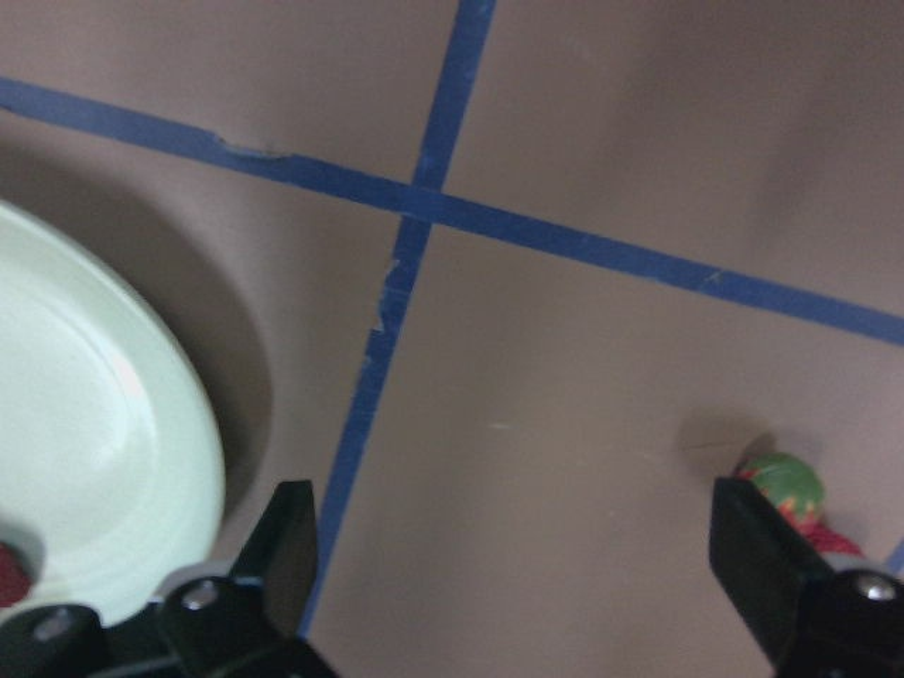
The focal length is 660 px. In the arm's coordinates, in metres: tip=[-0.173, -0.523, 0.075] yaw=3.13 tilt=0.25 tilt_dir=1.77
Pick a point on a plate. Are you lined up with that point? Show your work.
Plate: pixel (110, 452)
Where the gripper would land: (488, 353)
Offset right in the image ≈ -0.135 m
Offset up in the image ≈ -0.031 m
Image right, in the arm's axes = (cos(yaw), sin(yaw)) = (cos(3.13), sin(3.13)) = (-1.000, 0.012)
Image up, in the arm's axes = (-sin(yaw), cos(yaw)) = (-0.012, -1.000)
Move = offset right * image right + offset up * image up = -0.135 * (-1.000, 0.012) + (-0.031) * (-0.012, -1.000) = (0.135, 0.029) m
Goal = tip + move = (-0.173, -0.523) + (0.135, 0.029) = (-0.038, -0.494) m
Length of the move = sqrt(0.135^2 + 0.029^2) = 0.138 m
Lined up (within 0.02 m)? 0.138 >= 0.02, so no
